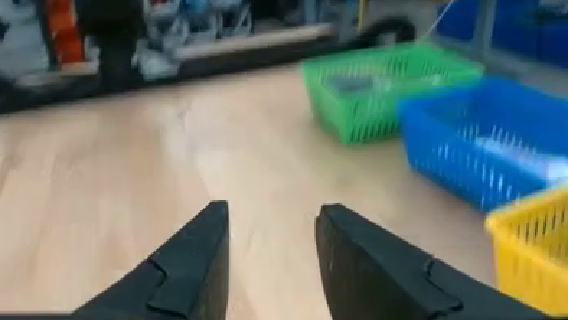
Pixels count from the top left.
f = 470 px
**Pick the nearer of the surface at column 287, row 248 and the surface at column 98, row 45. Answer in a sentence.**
Of the surface at column 287, row 248 and the surface at column 98, row 45, nearest the camera position is the surface at column 287, row 248.

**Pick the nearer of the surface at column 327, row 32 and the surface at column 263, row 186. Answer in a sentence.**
Of the surface at column 327, row 32 and the surface at column 263, row 186, nearest the camera position is the surface at column 263, row 186.

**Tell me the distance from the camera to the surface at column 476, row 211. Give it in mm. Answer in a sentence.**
The surface at column 476, row 211 appears at a camera distance of 385 mm.

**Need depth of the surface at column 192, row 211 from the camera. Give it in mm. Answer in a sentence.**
From the lens, the surface at column 192, row 211 is about 389 mm away.

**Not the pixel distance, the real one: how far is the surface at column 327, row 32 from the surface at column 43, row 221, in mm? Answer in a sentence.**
The surface at column 43, row 221 lies at a distance from the surface at column 327, row 32 of about 540 mm.

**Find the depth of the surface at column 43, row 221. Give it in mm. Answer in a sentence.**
From the lens, the surface at column 43, row 221 is about 376 mm away.

